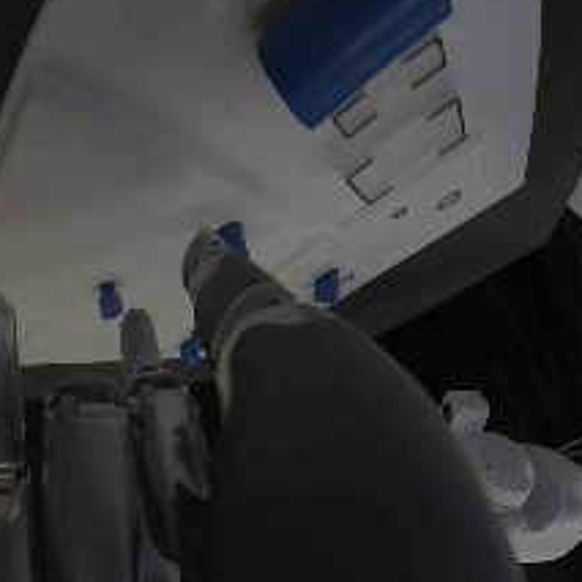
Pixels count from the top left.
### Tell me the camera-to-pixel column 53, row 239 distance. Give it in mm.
approx. 139 mm

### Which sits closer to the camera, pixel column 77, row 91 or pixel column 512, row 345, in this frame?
pixel column 77, row 91

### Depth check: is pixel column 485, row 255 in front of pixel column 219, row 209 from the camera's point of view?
nope

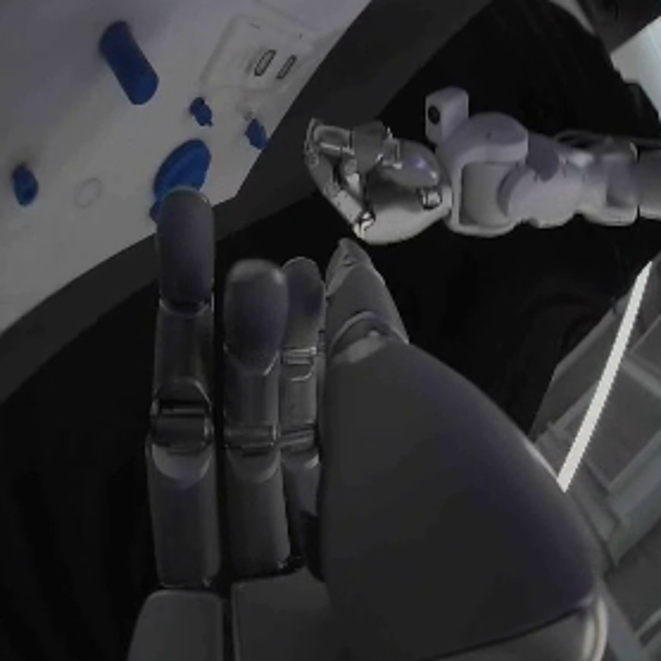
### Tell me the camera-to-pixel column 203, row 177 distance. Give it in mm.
approx. 301 mm

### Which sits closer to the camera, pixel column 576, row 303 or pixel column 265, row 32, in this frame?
pixel column 265, row 32

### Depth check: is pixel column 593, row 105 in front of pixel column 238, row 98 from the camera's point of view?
nope

